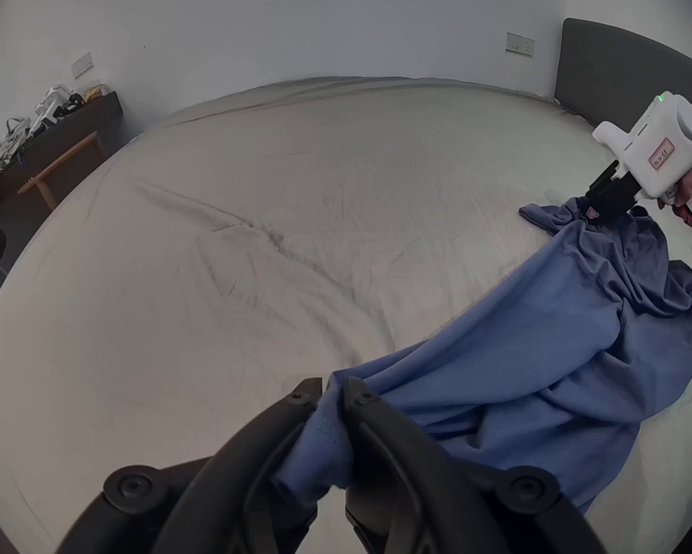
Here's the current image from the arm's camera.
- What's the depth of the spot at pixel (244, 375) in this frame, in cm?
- Roughly 18.0 cm.
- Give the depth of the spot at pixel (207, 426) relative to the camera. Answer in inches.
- Roughly 6.1 in.
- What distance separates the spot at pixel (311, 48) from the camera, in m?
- Roughly 0.829 m.
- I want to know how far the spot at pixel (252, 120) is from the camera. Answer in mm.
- Roughly 600 mm.
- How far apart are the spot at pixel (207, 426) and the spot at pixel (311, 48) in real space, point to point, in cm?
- Roughly 125.6 cm.
